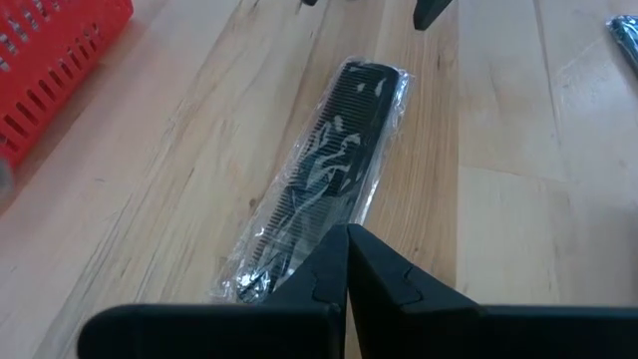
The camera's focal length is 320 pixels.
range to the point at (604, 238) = 4.7 in
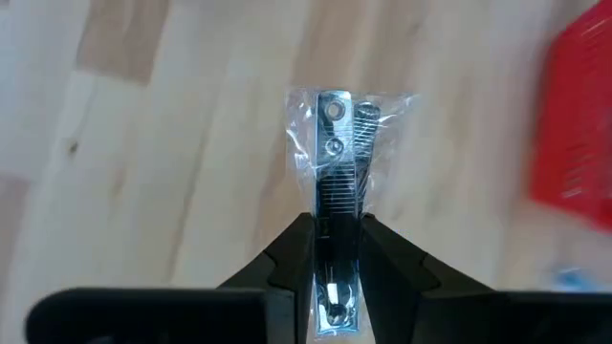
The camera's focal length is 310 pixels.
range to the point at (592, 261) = 9.1 in
